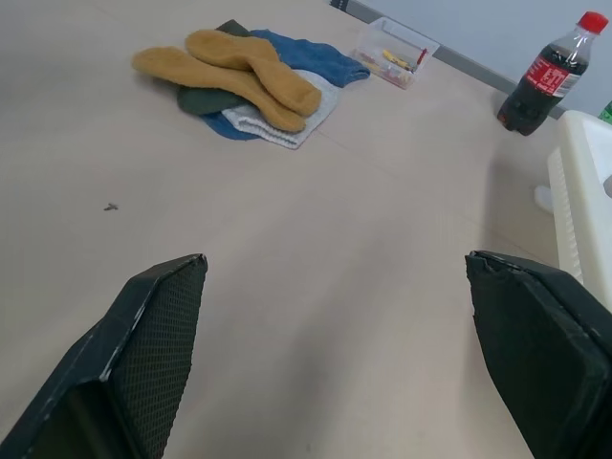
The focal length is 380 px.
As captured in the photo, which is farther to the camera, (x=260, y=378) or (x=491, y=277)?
(x=260, y=378)

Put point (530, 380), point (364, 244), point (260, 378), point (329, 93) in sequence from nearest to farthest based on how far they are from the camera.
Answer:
point (530, 380)
point (260, 378)
point (364, 244)
point (329, 93)

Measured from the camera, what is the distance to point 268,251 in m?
0.268

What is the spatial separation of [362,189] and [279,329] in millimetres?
169

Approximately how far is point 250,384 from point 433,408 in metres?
0.113

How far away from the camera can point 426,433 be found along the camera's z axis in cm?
21.4

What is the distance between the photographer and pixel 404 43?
56.5 cm

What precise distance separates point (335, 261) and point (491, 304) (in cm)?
19.8

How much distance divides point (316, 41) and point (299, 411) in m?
0.499

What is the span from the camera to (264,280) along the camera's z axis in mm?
251

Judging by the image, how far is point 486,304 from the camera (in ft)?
0.286

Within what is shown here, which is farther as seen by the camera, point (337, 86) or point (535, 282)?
point (337, 86)

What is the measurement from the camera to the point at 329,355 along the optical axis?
9.03 inches

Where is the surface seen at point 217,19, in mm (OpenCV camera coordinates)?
(-110, -281, 496)

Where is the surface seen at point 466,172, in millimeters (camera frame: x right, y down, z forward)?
(187, -65, 421)

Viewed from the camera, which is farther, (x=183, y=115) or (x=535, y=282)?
(x=183, y=115)

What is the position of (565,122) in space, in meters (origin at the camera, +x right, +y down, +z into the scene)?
(0.235, -0.095, 0.329)

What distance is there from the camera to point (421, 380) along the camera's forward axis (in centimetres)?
23.6

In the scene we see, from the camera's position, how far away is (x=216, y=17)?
0.498 metres

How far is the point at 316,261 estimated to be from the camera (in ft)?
0.905

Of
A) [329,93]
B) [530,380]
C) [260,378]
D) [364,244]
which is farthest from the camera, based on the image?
[329,93]

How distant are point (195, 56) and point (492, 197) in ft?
1.140

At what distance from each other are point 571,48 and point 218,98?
1.446 feet
